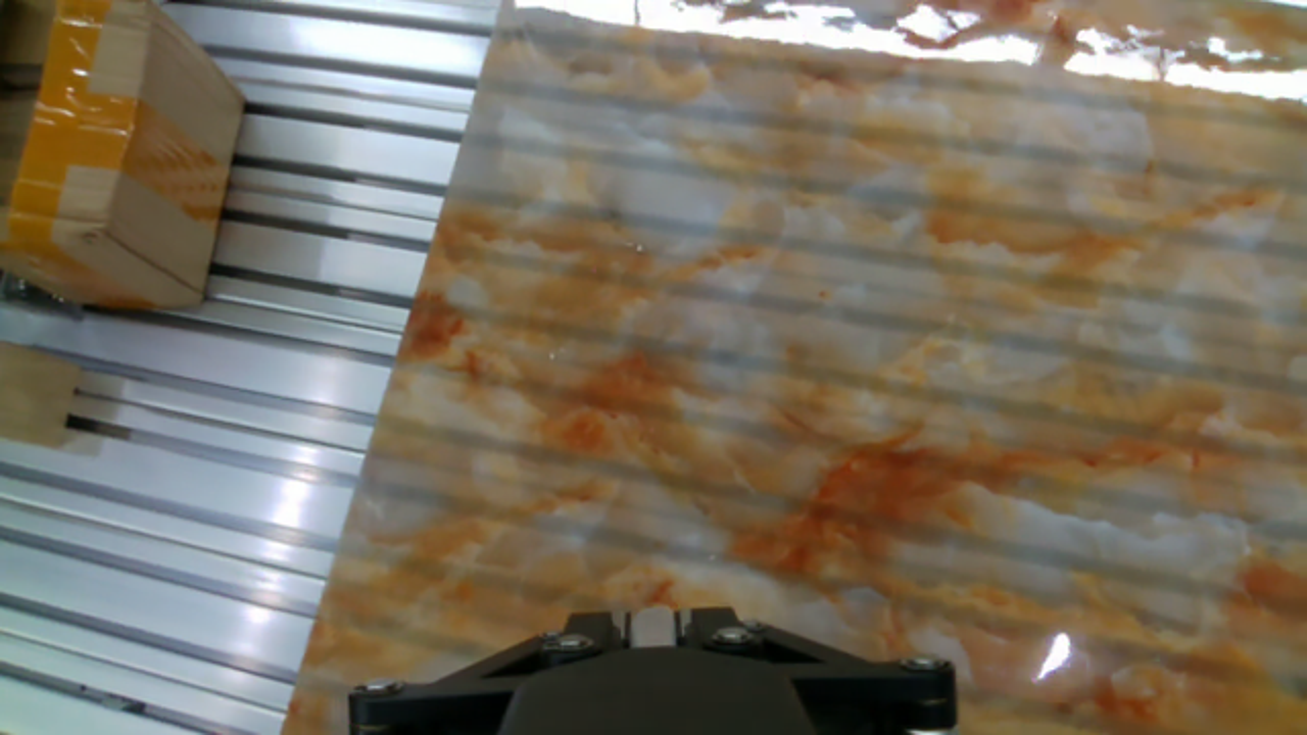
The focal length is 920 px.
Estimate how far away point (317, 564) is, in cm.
57.4
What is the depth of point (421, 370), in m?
0.595
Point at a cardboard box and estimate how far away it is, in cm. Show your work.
Location: (103, 152)
Opposite edges: (27, 130), (227, 178)
Apparent size = √((227 - 27)² + (178 - 130)²) = 206 px
Real size ≈ 12.5 cm
Depth = focal length · real size / apparent size = 920 · 12.5 / 206 = 55.8 cm
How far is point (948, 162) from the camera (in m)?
0.576
